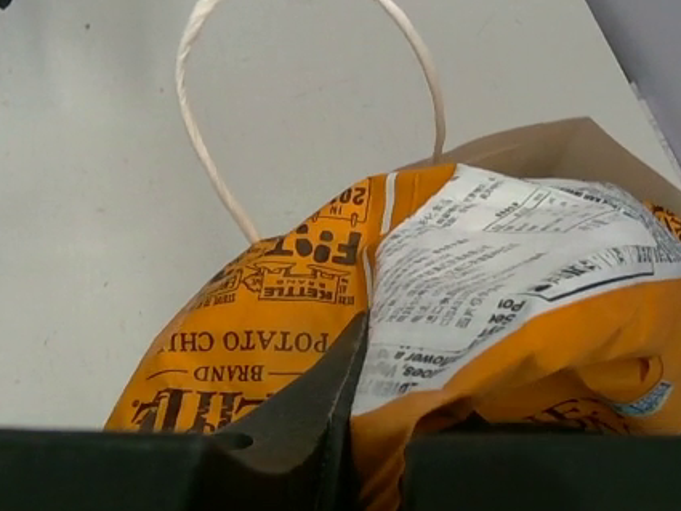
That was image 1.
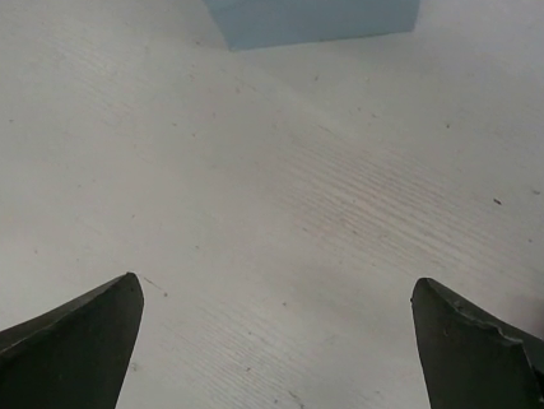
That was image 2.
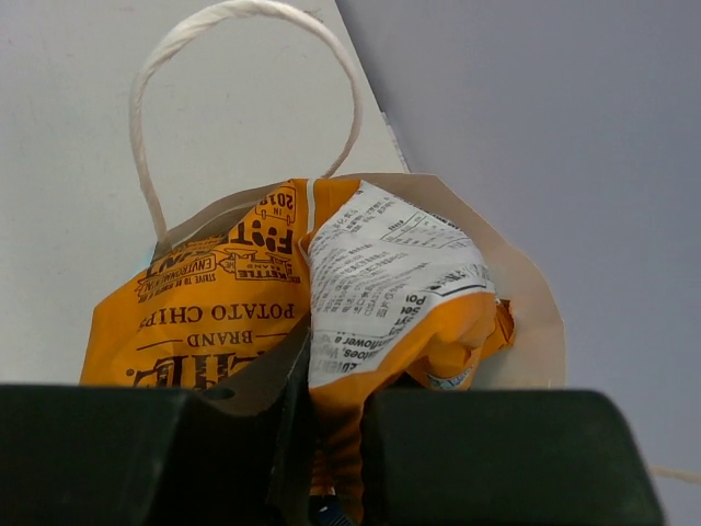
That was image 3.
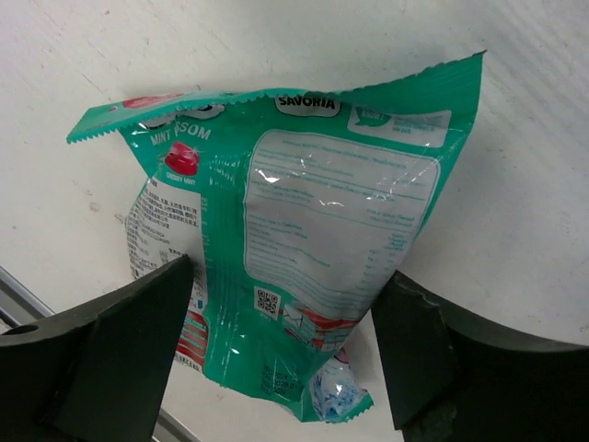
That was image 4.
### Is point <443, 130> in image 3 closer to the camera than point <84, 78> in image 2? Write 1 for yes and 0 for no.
0

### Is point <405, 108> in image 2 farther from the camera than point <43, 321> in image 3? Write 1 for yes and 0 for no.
0

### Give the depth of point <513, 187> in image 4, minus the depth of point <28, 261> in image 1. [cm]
-39.2 cm

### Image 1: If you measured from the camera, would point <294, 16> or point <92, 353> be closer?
Point <92, 353>

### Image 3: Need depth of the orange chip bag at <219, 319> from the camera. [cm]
13.8 cm

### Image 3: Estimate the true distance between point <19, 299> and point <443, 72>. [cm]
48.5 cm

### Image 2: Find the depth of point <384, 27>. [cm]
28.9 cm

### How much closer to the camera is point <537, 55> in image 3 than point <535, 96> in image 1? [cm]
19.2 cm

